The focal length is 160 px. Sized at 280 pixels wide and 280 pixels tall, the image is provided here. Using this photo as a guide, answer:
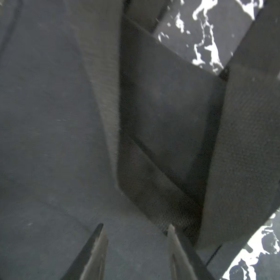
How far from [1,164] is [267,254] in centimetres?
25.5

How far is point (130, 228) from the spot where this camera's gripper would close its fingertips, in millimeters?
58

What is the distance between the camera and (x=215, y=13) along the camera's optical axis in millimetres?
134

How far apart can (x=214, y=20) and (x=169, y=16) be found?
0.127 feet

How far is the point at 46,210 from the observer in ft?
0.476

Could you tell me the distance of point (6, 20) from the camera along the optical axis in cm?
13.9

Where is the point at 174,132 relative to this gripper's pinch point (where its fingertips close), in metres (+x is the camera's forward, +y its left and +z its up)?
(0.034, -0.029, 0.058)

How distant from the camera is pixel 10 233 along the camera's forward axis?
0.476ft

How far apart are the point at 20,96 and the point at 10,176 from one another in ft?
0.231

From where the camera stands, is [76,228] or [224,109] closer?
[224,109]

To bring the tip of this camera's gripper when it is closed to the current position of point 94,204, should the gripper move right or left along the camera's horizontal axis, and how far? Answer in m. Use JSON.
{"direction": "left", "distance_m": 0.042}

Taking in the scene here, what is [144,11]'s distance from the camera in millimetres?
138

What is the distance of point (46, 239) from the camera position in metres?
0.146

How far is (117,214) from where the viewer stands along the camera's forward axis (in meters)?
0.146

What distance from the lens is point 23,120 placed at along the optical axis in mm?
144

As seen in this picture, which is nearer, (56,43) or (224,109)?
(224,109)

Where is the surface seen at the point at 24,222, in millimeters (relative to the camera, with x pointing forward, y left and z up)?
(145, 109, -72)

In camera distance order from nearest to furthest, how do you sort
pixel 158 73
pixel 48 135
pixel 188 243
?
1. pixel 188 243
2. pixel 158 73
3. pixel 48 135

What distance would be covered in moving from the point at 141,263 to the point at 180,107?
0.455 ft

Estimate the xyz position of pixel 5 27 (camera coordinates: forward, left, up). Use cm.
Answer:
(14.0, 12.0, 9.4)

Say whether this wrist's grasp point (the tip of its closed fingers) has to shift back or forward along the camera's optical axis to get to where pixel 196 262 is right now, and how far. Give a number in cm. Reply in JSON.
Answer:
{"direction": "back", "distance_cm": 2.8}

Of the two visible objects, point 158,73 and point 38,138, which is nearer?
point 158,73

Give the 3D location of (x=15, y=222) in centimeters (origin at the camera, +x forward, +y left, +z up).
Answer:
(14.5, 11.7, -7.2)

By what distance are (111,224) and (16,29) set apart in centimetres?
18.6

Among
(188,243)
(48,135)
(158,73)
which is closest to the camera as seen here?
(188,243)

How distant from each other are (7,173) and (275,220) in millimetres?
245

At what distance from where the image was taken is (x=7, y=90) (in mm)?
143
